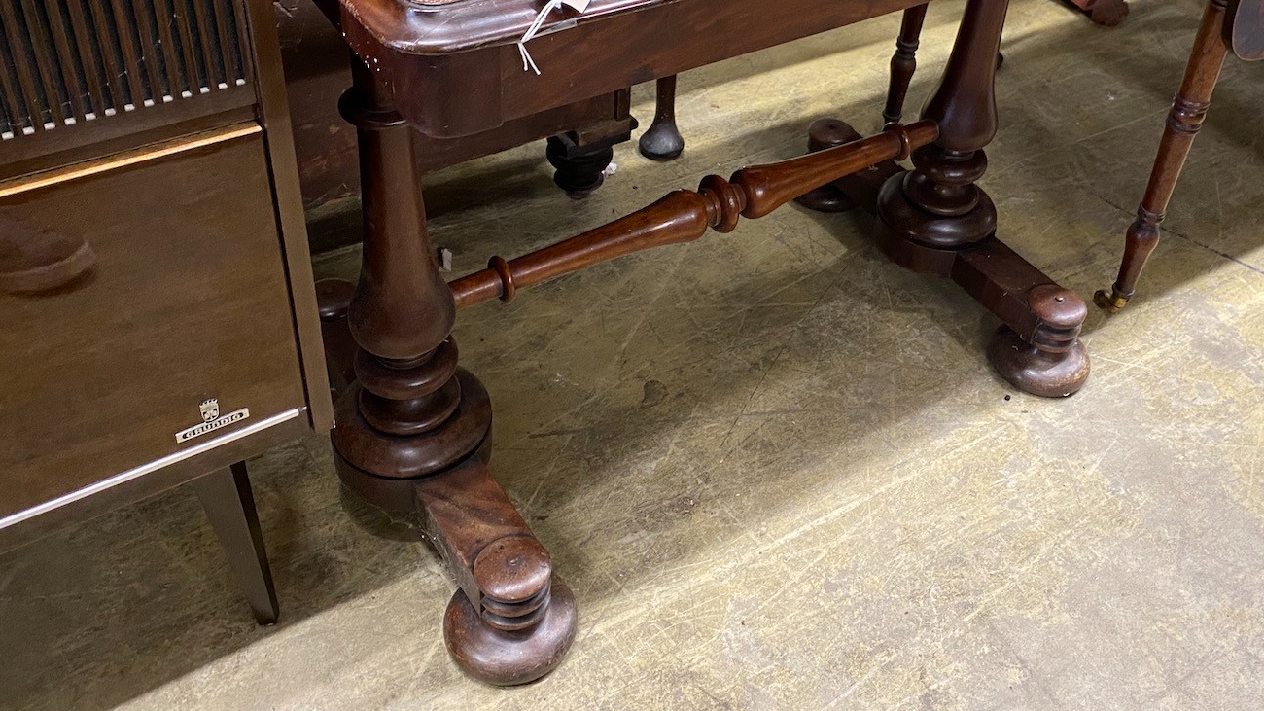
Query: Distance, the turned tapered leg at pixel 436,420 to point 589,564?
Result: approximately 0.21 meters
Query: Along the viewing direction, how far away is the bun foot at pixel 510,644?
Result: approximately 1.52 meters
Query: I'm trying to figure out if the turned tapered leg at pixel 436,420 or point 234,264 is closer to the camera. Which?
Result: point 234,264
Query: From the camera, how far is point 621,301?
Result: approximately 1.97 meters
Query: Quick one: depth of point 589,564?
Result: approximately 1.64 meters
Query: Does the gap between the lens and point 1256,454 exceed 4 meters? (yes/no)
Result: no
